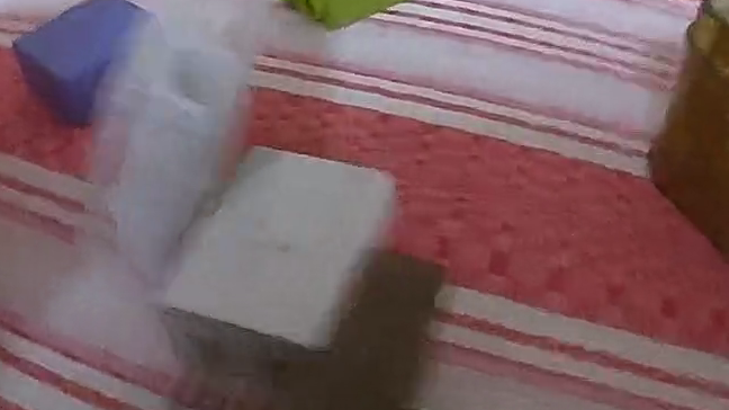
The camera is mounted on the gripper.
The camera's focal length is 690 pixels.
[request] If I exchange the positions of the purple block seen at (78, 54) and the white block seen at (280, 257), which way does the purple block seen at (78, 54) travel in this photo, right or left?
[reply] right
[request] If the camera pans left, does the purple block seen at (78, 54) leave the frame earlier or later than whatever is at the centre right now?
[reply] later
[request] If the true camera distance of the white block seen at (280, 257) were mistakenly recorded as the distance of the purple block seen at (78, 54), would the recorded value for the purple block seen at (78, 54) be too low or too high?
[reply] too low
[request] If they were matching objects, which would take up fewer pixels in this wrist-camera shot, the white block seen at (280, 257) or the purple block seen at (78, 54)?
[reply] the purple block
[request] If this photo were flipped left-to-right, on which side would the translucent plastic case seen at (185, 110) appear, left or right?
[reply] right
